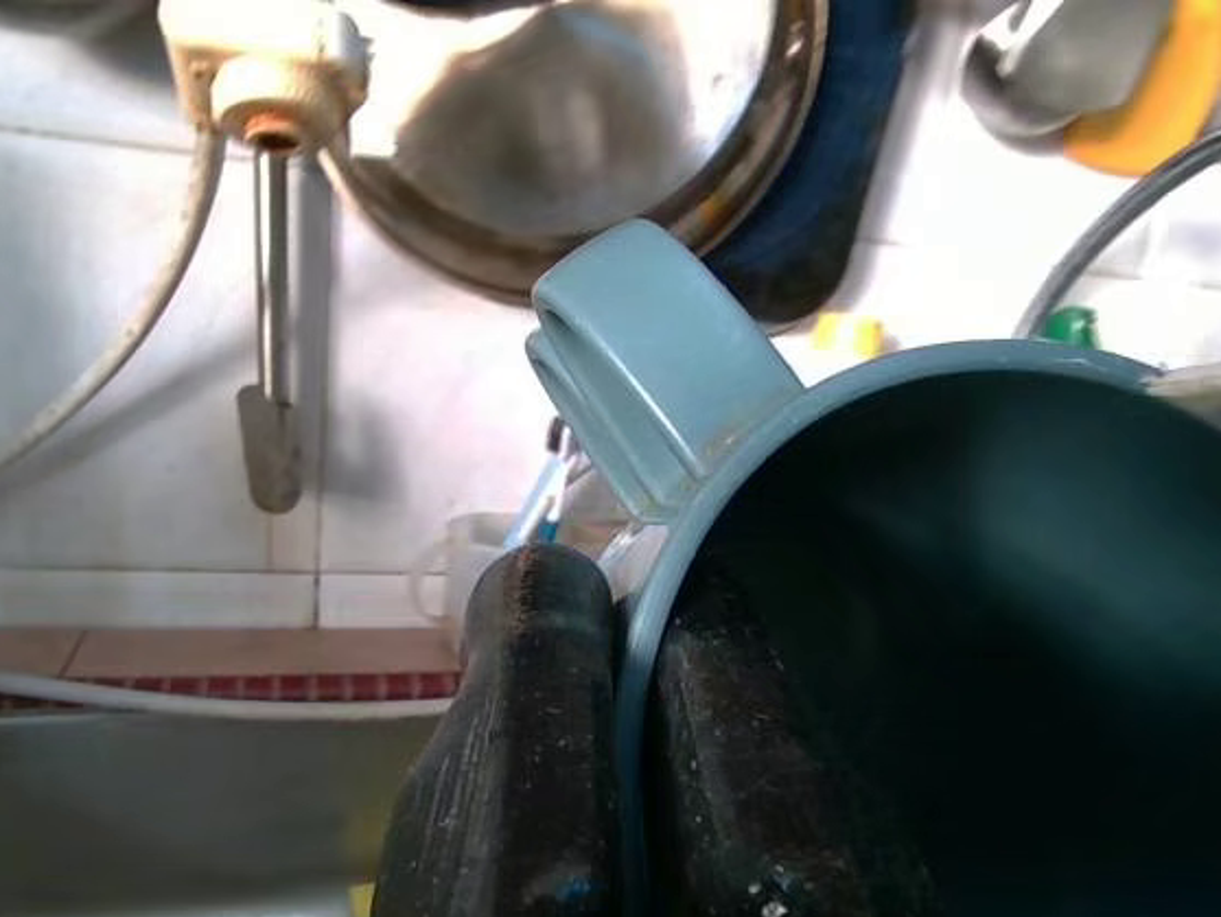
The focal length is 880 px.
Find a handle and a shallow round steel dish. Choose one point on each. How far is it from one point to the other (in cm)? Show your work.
Handle: pixel (653, 362), depth ≈ 8.5 cm
Shallow round steel dish: pixel (530, 125), depth ≈ 42.1 cm
Offset across the image ≈ 17.6 cm
Depth offset = 42.1 - 8.5 = 33.6 cm
Total distance = √(offset across the image² + depth offset²) = √(17.6² + 33.6²) = 37.9 cm
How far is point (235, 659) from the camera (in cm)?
49.7
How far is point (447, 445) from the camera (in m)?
0.534
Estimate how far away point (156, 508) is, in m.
0.500
